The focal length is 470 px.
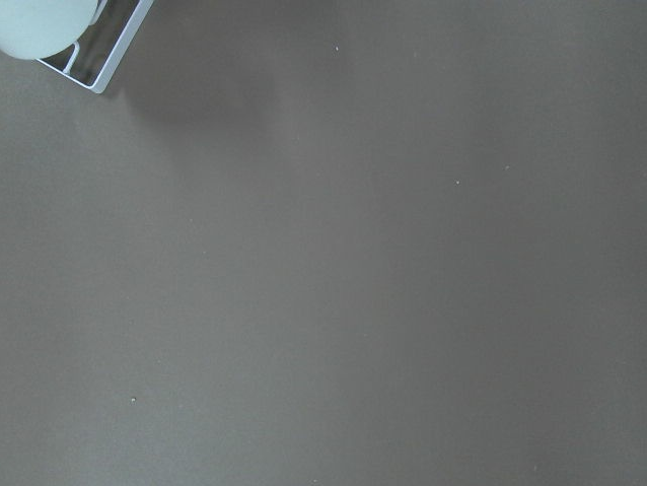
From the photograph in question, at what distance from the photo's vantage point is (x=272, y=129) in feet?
1.194

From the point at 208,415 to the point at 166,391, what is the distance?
0.126ft

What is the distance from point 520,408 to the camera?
1.205ft

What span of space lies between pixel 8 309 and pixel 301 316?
235 millimetres

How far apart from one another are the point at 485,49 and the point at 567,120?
82 mm

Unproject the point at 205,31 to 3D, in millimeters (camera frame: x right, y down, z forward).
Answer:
(-91, -162, 363)

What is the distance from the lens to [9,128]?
0.370 m

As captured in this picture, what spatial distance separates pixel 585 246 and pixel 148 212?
33.9 cm

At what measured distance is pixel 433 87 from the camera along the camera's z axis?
0.360m

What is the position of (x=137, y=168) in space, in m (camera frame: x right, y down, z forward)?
(-0.145, -0.058, 0.368)

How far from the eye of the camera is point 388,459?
37.2 cm

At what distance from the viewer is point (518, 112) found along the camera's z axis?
359mm

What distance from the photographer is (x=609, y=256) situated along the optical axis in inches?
14.20

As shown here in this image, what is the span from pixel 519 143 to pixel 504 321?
0.448ft

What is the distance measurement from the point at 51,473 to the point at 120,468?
0.189ft

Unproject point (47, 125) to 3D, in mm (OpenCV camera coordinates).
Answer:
(-216, -92, 369)

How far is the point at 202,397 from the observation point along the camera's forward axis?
37.4 centimetres

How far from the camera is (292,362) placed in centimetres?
37.1
